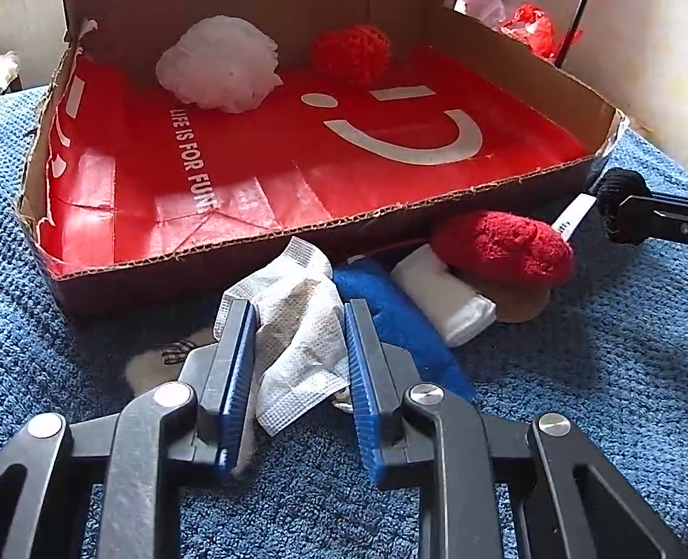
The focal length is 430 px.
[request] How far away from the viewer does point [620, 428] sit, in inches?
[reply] 6.4 in
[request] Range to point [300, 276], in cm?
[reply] 13.6 cm
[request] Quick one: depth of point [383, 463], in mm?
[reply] 70 mm
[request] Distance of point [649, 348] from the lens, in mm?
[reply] 195 mm
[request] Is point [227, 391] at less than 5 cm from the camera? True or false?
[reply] false
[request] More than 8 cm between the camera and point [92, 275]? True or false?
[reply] true
